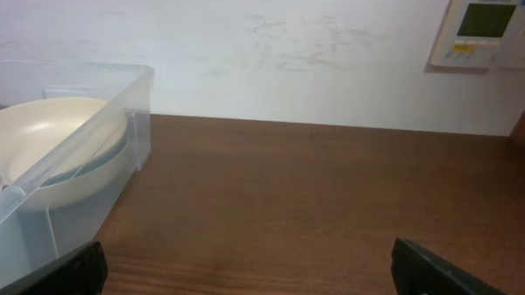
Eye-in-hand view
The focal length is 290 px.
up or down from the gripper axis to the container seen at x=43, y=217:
Down
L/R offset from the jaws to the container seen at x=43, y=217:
Left: 15.5 cm
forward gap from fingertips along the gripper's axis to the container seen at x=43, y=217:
10.5 cm
